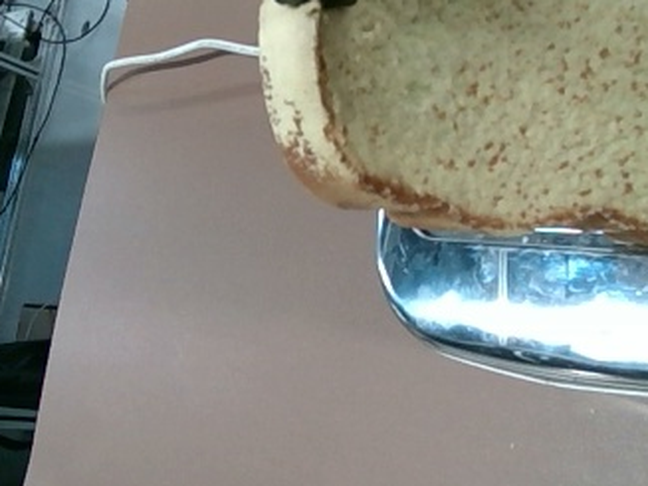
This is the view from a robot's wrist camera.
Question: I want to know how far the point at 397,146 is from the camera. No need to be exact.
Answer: 17 cm

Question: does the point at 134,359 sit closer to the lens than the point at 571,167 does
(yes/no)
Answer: No

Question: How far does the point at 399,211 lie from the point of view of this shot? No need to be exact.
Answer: 18 cm

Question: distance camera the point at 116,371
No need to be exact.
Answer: 68 cm

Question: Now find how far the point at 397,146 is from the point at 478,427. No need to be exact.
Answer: 32 cm

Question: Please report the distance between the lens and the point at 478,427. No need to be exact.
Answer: 46 cm

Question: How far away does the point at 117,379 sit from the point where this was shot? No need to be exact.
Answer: 67 cm

